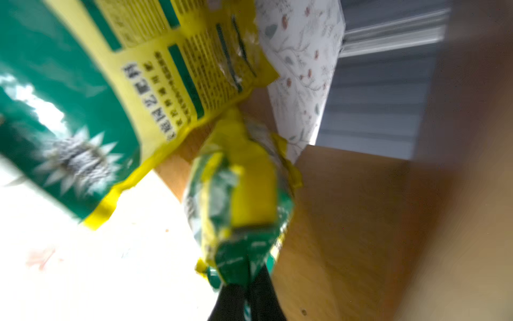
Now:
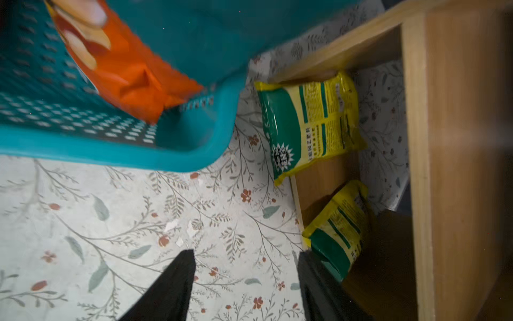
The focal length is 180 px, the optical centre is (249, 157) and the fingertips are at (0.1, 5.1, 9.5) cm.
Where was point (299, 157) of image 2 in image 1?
[139, 144]
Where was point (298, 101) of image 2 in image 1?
out of view
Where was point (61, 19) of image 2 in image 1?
out of view
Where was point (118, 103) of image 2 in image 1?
out of view
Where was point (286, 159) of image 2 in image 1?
[97, 162]
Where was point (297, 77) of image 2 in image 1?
out of view
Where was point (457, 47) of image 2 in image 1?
out of view
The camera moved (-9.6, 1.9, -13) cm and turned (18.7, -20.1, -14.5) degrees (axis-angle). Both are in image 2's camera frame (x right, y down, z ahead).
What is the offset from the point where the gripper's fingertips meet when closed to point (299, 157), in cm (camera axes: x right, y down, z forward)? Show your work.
Match in image 1: (139, 144)
Lens distortion: small
Without the rotation = (139, 144) rotated by (-18.7, 20.1, 14.5) degrees = (211, 185)
Disparity in x = 211 - 299 = -88 px
Pixels from centre = 211 - 249 = -38 px
Depth = (focal length * move right - pixels from centre * move ahead) / disparity = (180 * (-9.6) - (-38) * (-13)) / (-88) = (-1728 - 494) / (-88) = -2222 / (-88) = 25.2 cm
Right of the camera = (x - centre x) * depth / focal length = (299 - 249) * 25.2 / 180 = 7.0 cm
Down from the camera = (y - centre y) * depth / focal length = (157 - 157) * 25.2 / 180 = 0.0 cm
Offset = (right, down, depth) - fingertips = (7.0, 0.0, 25.2) - (0.1, 5.1, 9.5) = (6.9, -5.1, 15.7) cm
If I closed now, would that point be between the fingertips? no
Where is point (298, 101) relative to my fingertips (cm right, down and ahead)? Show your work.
Match in image 1: out of view, so can't triangulate
Depth ~ 23.9 cm
Right of the camera ~ 6.5 cm
Down from the camera ~ -7.0 cm
Offset = (right, down, depth) - fingertips = (6.5, -7.0, 23.9) - (0.1, 5.1, 9.5) = (6.4, -12.1, 14.4) cm
If I closed now, would that point be between the fingertips? no
